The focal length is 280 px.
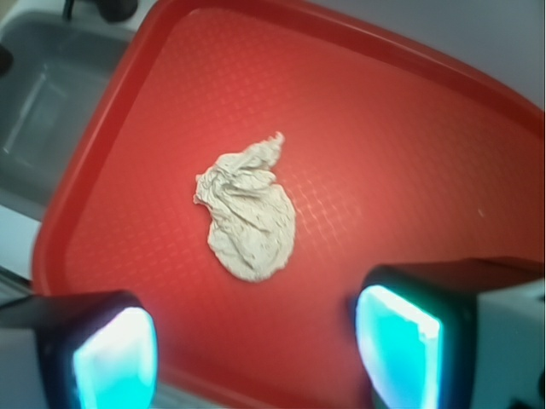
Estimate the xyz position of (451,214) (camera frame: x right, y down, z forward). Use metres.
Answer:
(0.144, 0.004, 0.204)

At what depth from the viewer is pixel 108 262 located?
0.193 m

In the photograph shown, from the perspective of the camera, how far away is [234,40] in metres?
0.223

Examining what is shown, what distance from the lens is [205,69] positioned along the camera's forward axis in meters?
0.218

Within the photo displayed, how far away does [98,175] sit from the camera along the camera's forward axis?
20.2 centimetres

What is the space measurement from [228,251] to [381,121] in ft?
0.503

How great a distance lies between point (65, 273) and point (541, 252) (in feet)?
1.191

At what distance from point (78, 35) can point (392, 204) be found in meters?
0.291

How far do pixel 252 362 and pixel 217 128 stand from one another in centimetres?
16.7

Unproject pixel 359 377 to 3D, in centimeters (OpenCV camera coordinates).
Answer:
(6.8, 11.4, 18.3)

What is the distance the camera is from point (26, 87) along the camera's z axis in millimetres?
215

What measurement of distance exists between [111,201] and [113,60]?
0.118 m

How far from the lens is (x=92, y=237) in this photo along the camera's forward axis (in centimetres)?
19.5

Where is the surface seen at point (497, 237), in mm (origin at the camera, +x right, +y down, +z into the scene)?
(183, 22, 202)

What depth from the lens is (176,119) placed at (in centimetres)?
21.1

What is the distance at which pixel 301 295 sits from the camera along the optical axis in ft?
0.629

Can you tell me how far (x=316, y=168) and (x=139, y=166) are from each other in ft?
0.428

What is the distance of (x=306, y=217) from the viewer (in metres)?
0.200
